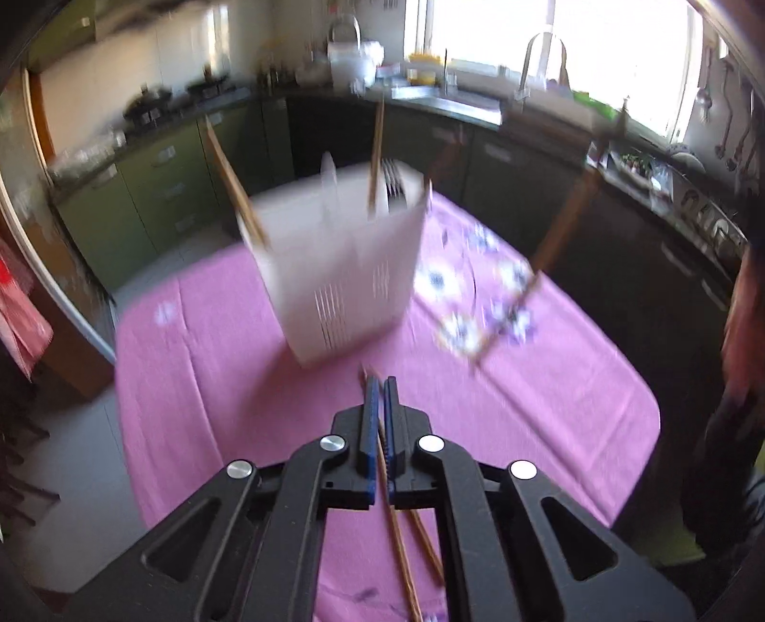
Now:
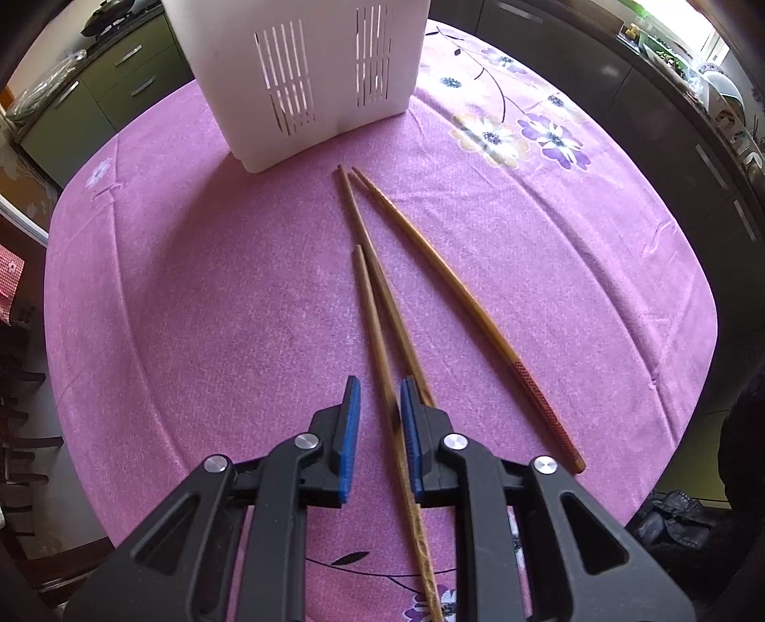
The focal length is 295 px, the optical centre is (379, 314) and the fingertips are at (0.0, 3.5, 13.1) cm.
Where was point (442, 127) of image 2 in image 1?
[428, 331]
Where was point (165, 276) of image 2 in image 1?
[249, 428]
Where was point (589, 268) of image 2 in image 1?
[523, 420]
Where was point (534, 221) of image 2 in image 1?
[483, 395]
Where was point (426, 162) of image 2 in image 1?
[415, 360]
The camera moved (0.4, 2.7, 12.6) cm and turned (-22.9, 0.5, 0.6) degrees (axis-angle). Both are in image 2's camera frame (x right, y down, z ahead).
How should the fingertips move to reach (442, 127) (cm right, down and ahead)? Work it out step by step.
Same point in image 1: (428, 331)
Lens distortion: too large to triangulate
Depth by eye: about 18.4 cm
Right of the camera: about 4.8 cm
Down from the camera: about -13.9 cm
From the fingertips = (right, down, depth) - fingertips = (4.8, -13.9, 18.4) - (0.0, 3.5, 13.1) = (4.8, -17.4, 5.3) cm
Between the fingers? no
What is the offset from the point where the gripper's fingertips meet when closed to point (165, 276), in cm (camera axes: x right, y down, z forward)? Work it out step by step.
Same point in image 1: (249, 428)
Lens distortion: too large to triangulate
Depth by eye: about 14.7 cm
Right of the camera: about -13.3 cm
Down from the camera: about -2.3 cm
From the fingertips = (right, down, depth) - fingertips = (-13.3, -2.3, 14.7) - (0.0, 3.5, 13.1) = (-13.3, -5.8, 1.6) cm
Between the fingers? no
